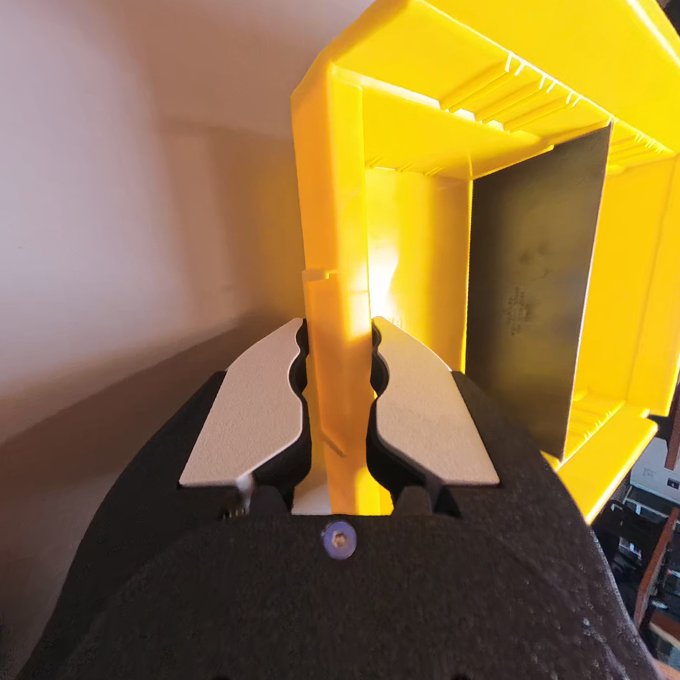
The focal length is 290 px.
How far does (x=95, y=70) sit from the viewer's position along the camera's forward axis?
95 mm

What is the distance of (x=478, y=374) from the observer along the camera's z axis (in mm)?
228

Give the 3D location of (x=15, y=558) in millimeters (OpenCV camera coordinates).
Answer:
(-120, 81, 105)

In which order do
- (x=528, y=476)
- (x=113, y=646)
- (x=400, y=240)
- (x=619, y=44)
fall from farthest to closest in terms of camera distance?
1. (x=400, y=240)
2. (x=619, y=44)
3. (x=528, y=476)
4. (x=113, y=646)

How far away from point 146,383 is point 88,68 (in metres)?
0.11

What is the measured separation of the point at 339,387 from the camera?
11.5 centimetres

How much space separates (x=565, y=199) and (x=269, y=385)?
18.9 centimetres

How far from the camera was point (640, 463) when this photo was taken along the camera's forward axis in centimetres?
431.2

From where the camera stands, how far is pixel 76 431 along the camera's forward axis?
109 millimetres

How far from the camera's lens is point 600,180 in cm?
14.6

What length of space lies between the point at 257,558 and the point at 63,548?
4.93 inches

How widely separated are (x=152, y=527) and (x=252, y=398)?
36 mm

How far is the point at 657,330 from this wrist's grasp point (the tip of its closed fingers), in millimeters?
278

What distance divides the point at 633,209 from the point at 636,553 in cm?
347.0

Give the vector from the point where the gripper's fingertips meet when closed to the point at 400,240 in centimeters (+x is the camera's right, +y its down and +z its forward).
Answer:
(3.7, -5.3, 3.1)

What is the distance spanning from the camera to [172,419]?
7.7 centimetres

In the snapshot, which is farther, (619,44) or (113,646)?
(619,44)

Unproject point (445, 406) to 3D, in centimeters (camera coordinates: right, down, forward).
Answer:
(3.0, 1.9, 8.1)

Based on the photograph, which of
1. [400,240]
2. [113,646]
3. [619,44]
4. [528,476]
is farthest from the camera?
[400,240]

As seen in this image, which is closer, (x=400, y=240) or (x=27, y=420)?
(x=27, y=420)

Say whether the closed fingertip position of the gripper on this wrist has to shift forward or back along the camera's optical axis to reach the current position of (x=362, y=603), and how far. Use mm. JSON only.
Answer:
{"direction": "back", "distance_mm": 102}

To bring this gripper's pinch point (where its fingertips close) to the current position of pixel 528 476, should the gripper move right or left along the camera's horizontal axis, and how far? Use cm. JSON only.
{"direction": "right", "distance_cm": 4.2}

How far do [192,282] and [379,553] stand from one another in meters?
0.12

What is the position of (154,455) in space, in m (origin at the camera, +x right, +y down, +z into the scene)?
(-0.044, 0.027, 0.068)

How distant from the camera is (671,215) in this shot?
0.22 metres

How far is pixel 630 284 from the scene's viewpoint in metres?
0.24

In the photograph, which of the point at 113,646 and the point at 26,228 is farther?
the point at 26,228
